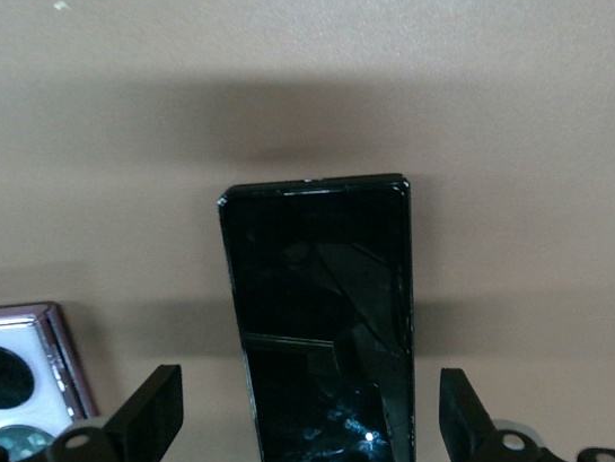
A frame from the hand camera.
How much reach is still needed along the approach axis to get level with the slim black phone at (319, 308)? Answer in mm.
6mm
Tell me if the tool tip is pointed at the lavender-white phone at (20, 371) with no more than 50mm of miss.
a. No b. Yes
a
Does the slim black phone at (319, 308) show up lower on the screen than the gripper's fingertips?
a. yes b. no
b
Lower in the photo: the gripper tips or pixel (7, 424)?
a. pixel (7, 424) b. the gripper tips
a
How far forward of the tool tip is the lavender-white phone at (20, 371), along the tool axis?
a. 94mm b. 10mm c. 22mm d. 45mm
b
